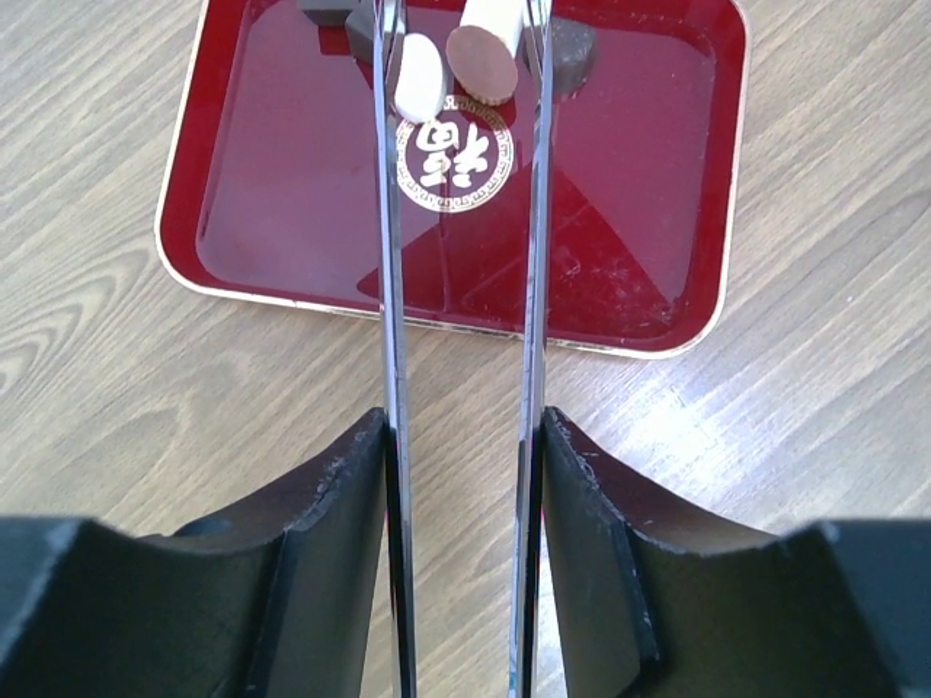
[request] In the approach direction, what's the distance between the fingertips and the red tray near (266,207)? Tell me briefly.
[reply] 12.6cm more.
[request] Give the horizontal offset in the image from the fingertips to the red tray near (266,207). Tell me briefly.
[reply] From here, 8.7cm to the left.
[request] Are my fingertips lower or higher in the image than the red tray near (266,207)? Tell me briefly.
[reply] The fingertips are lower in the image.
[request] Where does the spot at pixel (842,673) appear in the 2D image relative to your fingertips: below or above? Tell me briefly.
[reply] In the 2D image, the spot at pixel (842,673) is below the fingertips.
